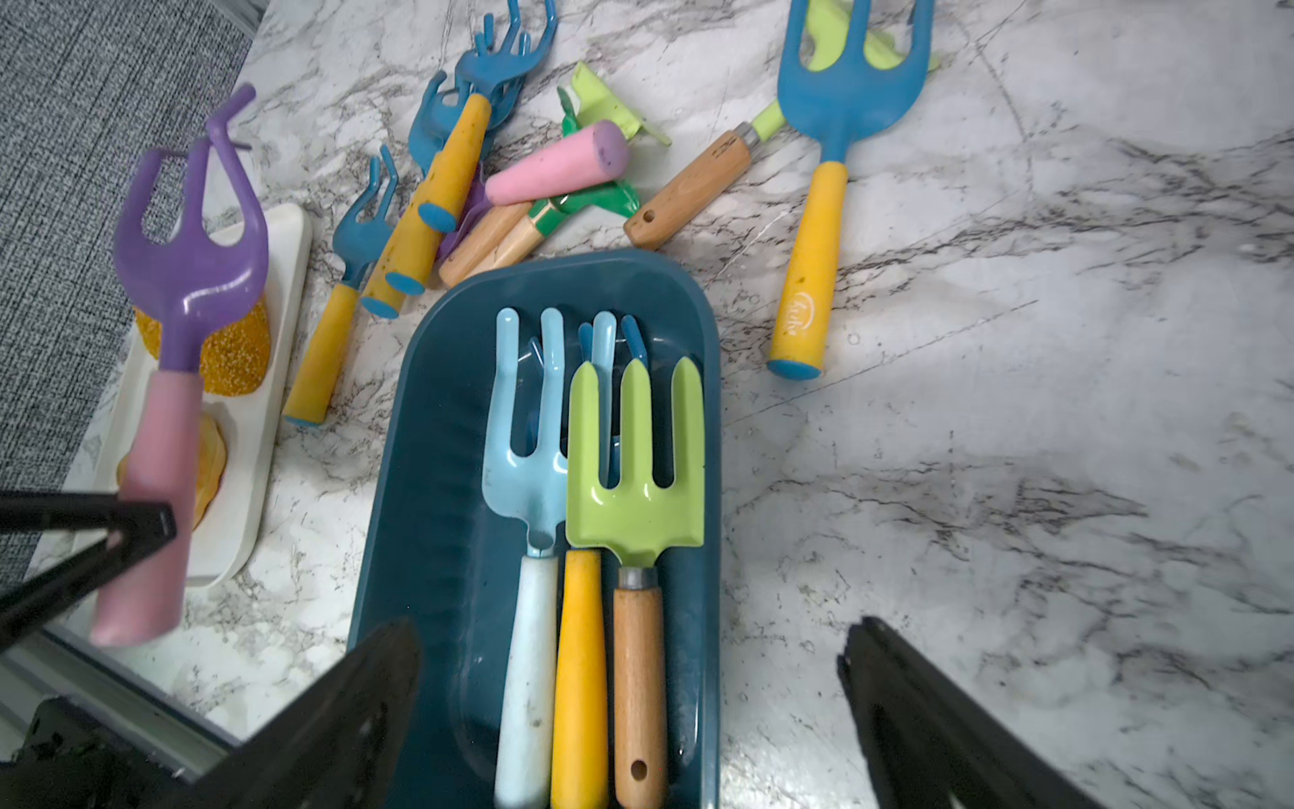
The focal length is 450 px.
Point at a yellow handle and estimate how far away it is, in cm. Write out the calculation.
Position in the image: (797, 352)
Endpoints: (793, 378), (826, 162)
Apparent size = sqrt((826 - 793)^2 + (378 - 162)^2) = 219 px
Actual size: about 10.6 cm
Distance from the camera = focal length * actual size / apparent size = 450 * 10.6 / 219 = 21.8 cm
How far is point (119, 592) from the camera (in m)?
0.172
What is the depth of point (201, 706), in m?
0.315
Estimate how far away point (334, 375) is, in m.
0.351
